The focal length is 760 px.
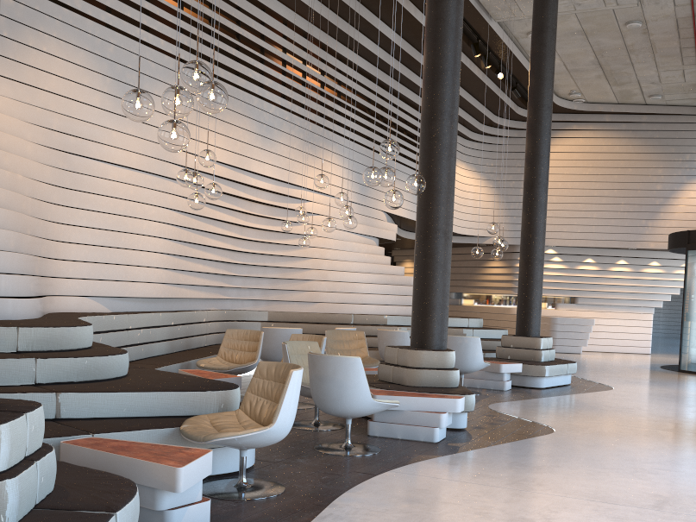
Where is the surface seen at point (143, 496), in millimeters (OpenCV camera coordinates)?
(-1002, 1152, 3672)

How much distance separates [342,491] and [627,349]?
1722 centimetres

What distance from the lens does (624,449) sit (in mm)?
6267

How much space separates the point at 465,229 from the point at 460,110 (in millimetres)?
3112

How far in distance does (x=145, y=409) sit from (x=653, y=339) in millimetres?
28925

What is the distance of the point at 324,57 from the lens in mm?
12826

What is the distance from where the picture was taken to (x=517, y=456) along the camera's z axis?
581cm

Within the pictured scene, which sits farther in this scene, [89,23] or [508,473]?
[89,23]

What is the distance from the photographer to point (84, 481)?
129 inches

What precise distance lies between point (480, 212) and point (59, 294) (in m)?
13.4

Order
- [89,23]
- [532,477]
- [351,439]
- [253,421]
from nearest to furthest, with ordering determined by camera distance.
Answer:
[253,421] < [532,477] < [351,439] < [89,23]

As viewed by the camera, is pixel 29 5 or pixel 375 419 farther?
pixel 29 5

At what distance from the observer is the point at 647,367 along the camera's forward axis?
15537 mm

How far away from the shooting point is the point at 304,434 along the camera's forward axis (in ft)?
21.2

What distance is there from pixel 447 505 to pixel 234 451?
1.47 meters

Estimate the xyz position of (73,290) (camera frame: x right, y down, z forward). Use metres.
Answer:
(-2.82, 0.31, 7.93)

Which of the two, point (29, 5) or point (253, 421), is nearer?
point (253, 421)

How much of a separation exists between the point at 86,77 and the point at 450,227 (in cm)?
405

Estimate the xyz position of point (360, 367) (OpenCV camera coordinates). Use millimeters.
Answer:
(90, 796, 5619)

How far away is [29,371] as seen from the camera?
4.80m

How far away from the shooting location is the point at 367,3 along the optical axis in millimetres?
12304

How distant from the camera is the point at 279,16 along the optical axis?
11.5 m

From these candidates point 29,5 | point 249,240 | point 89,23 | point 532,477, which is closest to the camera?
point 532,477
